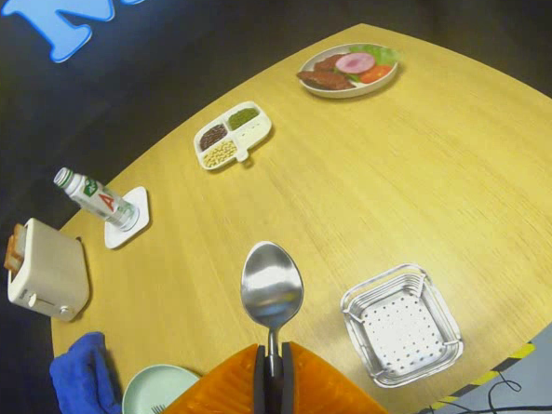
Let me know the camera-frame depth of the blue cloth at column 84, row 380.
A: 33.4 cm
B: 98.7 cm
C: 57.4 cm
A
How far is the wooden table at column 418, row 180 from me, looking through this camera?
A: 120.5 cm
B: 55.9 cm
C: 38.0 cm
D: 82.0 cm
C
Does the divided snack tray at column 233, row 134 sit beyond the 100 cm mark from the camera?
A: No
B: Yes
A
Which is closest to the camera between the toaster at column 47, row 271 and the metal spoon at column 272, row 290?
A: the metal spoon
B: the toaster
A
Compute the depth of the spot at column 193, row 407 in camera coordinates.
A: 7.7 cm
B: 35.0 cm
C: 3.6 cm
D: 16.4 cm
A
